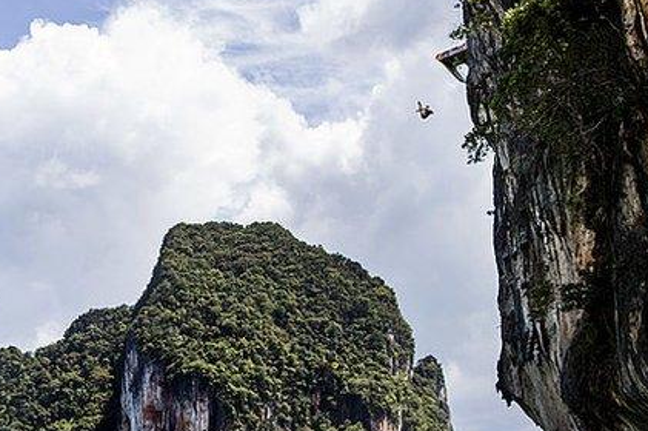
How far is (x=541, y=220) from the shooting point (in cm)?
2318

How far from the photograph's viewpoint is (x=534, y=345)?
83.0 ft

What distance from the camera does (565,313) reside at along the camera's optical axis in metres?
22.0

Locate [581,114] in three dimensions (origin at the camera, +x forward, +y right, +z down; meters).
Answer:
(17.03, 3.98, -1.58)

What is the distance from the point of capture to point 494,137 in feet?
82.7

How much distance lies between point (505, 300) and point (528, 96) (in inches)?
442

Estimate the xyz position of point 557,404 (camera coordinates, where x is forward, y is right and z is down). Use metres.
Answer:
(25.47, 5.47, 4.51)

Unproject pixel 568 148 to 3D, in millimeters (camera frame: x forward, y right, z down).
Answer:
(17452, 3890, -1074)

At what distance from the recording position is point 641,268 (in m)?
17.4

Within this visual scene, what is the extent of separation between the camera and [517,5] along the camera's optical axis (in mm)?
20316

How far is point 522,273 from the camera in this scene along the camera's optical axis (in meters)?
25.5

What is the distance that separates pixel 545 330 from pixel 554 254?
2.33 meters

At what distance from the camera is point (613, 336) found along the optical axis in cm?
1945

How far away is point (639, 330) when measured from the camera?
17722 mm
